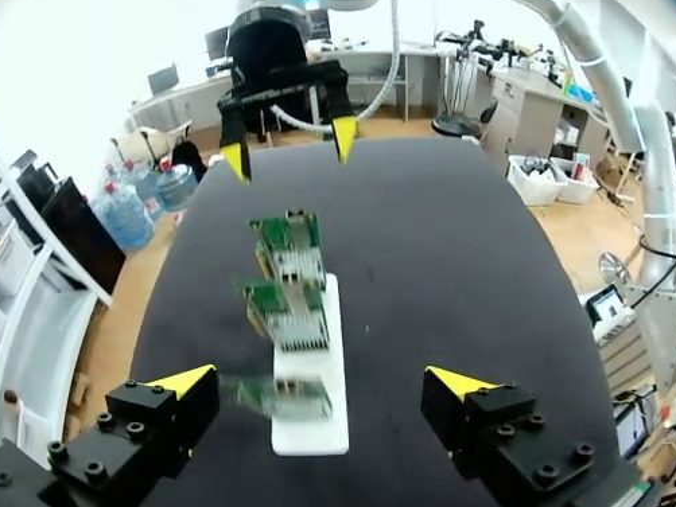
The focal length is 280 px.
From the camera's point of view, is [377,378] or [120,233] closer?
[377,378]

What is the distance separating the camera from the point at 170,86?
6.340 ft

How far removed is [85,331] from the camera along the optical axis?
112.9 cm

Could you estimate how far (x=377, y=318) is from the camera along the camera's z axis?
34.5 cm

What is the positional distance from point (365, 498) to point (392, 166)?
56.9 cm

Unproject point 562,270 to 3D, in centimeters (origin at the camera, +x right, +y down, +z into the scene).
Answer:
(38.4, 2.4, 37.1)

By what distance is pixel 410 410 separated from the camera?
10.41 inches

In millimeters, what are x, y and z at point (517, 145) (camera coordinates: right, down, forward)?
(1265, -762, 1591)

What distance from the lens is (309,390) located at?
6.55 inches

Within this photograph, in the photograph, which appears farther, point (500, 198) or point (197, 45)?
point (197, 45)

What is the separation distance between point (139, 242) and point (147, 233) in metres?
0.086

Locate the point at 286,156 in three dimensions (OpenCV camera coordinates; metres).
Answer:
(-0.118, -0.228, 0.629)

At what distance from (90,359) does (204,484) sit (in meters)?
1.466

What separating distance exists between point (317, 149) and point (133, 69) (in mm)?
2801

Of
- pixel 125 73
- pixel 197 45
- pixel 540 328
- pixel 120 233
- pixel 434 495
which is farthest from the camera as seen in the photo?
pixel 197 45

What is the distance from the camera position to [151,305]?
1.213 ft

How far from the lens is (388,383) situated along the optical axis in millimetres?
288

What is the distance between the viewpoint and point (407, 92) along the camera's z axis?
230.8 centimetres

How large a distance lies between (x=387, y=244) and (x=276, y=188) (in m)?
0.254

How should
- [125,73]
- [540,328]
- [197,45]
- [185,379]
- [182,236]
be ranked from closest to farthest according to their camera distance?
[185,379], [540,328], [182,236], [125,73], [197,45]

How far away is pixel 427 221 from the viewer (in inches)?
17.98

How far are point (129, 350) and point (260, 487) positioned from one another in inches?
51.49

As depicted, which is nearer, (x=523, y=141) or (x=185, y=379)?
(x=185, y=379)
